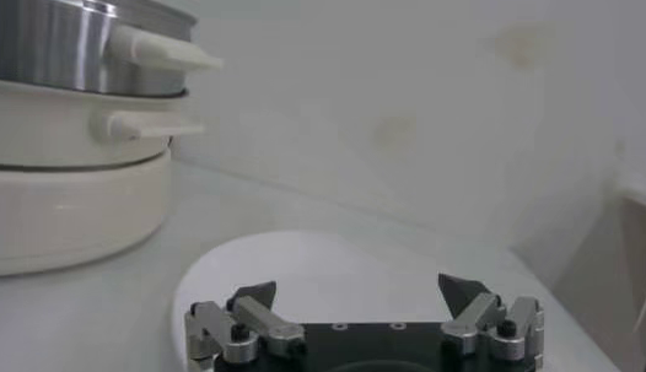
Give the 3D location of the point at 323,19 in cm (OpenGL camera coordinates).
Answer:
(0.1, 25.8, -62.8)

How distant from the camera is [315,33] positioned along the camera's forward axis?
634 mm

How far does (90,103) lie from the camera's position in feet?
0.971

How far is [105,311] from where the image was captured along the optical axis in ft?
0.998

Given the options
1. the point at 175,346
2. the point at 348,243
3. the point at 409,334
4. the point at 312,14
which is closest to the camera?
the point at 409,334

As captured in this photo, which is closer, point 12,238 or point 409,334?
point 409,334

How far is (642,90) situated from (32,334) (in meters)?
0.804

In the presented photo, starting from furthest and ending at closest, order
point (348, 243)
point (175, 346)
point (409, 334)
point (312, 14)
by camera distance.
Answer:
point (312, 14), point (348, 243), point (175, 346), point (409, 334)

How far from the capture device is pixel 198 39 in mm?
654

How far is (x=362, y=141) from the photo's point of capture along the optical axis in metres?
0.659

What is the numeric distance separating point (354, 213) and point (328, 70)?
0.755 feet

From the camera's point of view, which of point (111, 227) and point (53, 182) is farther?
point (111, 227)

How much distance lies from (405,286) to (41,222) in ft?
1.107

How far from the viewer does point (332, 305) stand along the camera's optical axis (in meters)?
0.374

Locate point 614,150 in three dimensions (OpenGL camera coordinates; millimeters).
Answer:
(469, 57, -626)

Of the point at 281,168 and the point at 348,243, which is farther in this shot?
the point at 281,168

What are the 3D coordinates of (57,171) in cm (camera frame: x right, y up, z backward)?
(-19.4, 1.1, -30.2)

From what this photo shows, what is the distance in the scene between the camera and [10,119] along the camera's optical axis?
0.274m

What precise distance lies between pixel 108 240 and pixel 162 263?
5.2 centimetres

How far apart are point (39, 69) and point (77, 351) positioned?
0.613 ft

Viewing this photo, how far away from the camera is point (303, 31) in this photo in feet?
2.083

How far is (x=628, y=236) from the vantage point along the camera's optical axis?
0.653 meters

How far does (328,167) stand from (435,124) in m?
0.186
